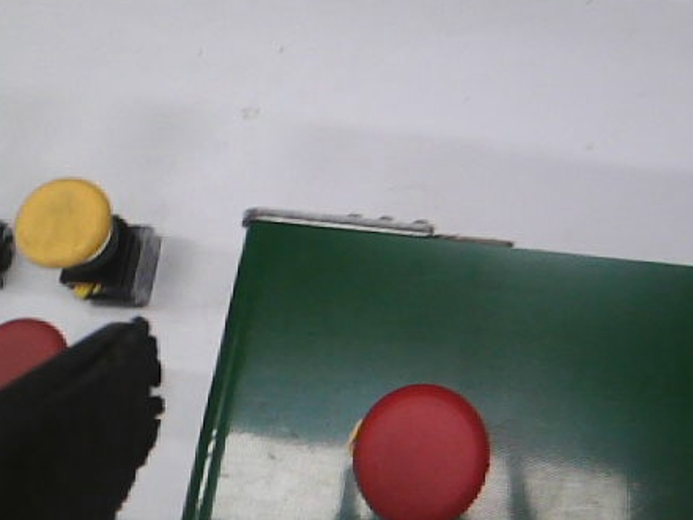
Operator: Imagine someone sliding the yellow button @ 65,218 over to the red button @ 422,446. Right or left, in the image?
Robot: right
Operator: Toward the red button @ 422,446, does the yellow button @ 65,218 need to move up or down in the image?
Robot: down
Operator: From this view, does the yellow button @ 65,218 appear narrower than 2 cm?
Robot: no
